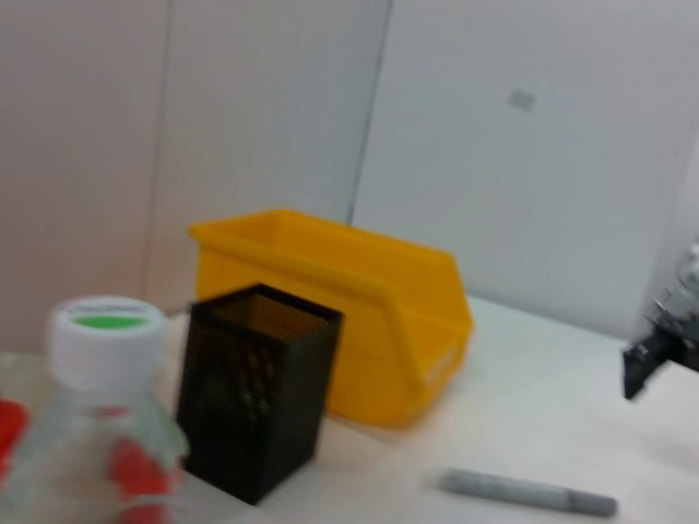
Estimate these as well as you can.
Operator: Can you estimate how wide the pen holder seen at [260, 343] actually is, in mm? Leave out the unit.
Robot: 93
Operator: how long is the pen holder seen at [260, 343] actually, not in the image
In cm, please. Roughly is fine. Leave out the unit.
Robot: 13
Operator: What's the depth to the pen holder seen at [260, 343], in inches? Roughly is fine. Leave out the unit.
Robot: 15
